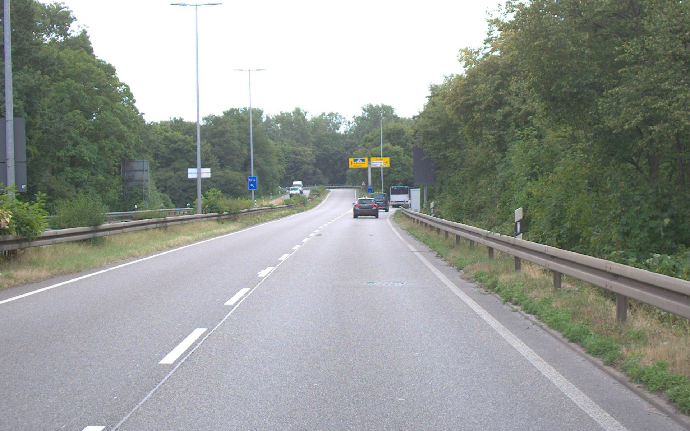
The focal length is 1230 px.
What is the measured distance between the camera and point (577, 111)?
2777 centimetres

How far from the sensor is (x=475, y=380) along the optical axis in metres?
10.3

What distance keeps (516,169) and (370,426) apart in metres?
44.3

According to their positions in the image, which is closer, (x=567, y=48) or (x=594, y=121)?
(x=567, y=48)

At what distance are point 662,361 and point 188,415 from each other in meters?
4.15

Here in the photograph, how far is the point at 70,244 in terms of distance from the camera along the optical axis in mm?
27709

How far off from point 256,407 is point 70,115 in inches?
2850

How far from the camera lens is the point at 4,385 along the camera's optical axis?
9980mm

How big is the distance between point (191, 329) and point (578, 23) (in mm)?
15503

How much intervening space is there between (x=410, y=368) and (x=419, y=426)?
8.92 feet

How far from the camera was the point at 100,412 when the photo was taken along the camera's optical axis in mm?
8734

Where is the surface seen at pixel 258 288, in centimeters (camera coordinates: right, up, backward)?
(-137, -124, -2003)

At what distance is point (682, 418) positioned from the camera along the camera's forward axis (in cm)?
834

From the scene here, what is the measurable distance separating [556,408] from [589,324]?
442 centimetres

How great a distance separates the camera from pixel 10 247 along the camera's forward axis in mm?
22773

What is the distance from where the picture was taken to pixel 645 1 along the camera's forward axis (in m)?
28.3

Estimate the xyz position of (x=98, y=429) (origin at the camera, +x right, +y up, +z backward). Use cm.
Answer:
(-161, -143, -811)

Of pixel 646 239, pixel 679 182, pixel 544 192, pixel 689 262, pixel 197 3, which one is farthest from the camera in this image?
pixel 197 3

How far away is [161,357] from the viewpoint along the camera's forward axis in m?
11.8

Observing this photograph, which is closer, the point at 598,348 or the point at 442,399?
the point at 442,399

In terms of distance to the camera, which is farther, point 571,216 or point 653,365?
point 571,216

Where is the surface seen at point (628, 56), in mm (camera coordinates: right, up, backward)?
(6467, 3477, -27924)

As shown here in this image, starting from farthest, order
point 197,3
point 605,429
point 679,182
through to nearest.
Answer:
1. point 197,3
2. point 679,182
3. point 605,429
